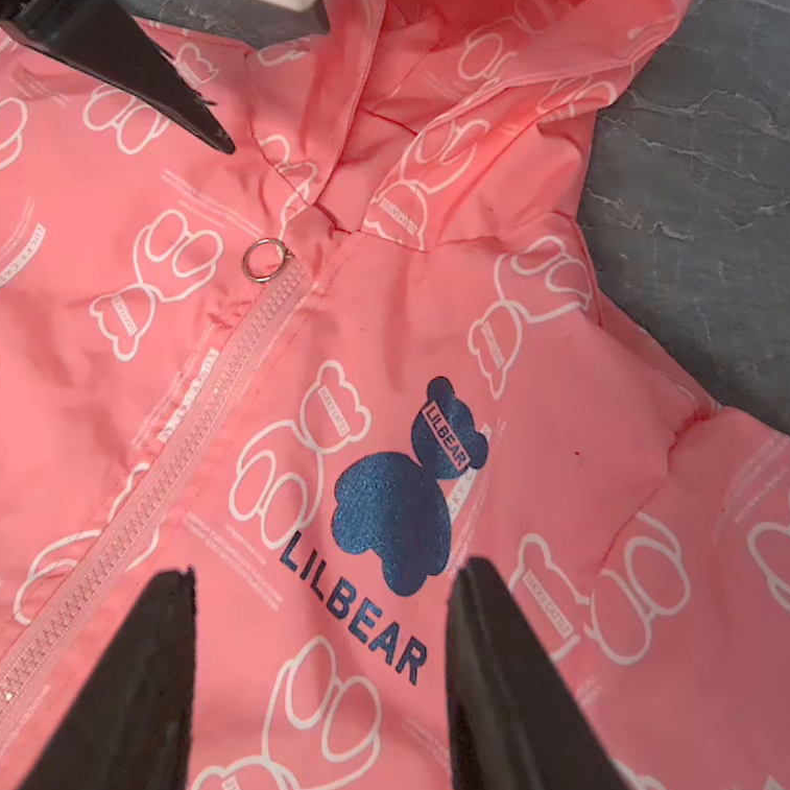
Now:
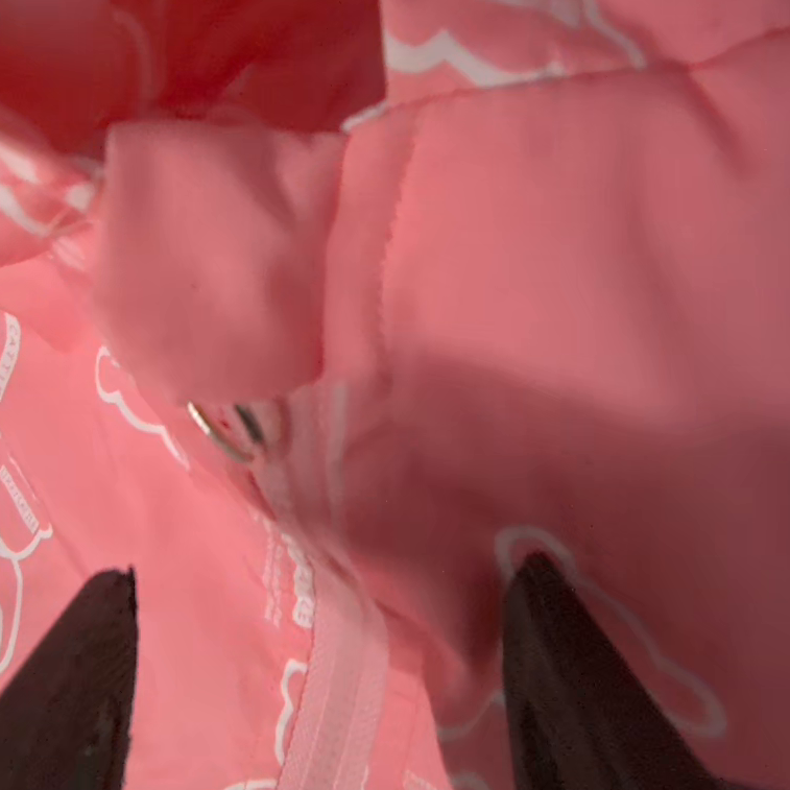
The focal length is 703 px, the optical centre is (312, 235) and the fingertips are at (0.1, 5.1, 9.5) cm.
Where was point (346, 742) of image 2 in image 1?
[161, 499]
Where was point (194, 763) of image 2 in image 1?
[48, 521]
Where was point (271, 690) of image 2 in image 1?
[121, 479]
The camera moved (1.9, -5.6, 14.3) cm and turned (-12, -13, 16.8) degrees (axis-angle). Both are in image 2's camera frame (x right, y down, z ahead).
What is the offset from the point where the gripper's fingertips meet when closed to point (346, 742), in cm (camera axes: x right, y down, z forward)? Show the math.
In image 1: (161, 499)
Lens distortion: small
Corrected for the turn = (161, 499) rotated by (12, 13, -16.8) degrees = (381, 348)
Disparity in y = 348 - 742 = -394 px
Pixels from centre = 348 - 235 = 113 px
Depth = (focal length × move down - pixels from centre × move ahead) / disparity = (703 × (-5.6) - 113 × 14.3) / (-394) = (-3936.8 - 1615.9) / (-394) = -5552.7 / (-394) = 14.1 cm
Right of the camera ≈ 0.7 cm
Down from the camera ≈ 9.5 cm
Offset = (right, down, depth) - fingertips = (0.7, 9.5, 14.1) - (0.1, 5.1, 9.5) = (0.6, 4.4, 4.6) cm
Would closing now pinch that exact spot? no
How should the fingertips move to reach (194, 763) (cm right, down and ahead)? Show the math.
In image 1: (48, 521)
Lens distortion: small
Corrected for the turn = (48, 521) rotated by (12, 13, -16.8) degrees = (290, 388)
Disparity in y = 388 - 763 = -375 px
Pixels from centre = 388 - 235 = 153 px
Depth = (focal length × move down - pixels from centre × move ahead) / disparity = (703 × (-5.6) - 153 × 14.3) / (-375) = (-3936.8 - 2187.9) / (-375) = -6124.7 / (-375) = 16.3 cm
Right of the camera ≈ -2.7 cm
Down from the camera ≈ 11.4 cm
Offset = (right, down, depth) - fingertips = (-2.7, 11.4, 16.3) - (0.1, 5.1, 9.5) = (-2.8, 6.3, 6.8) cm
Would closing now pinch that exact spot? no
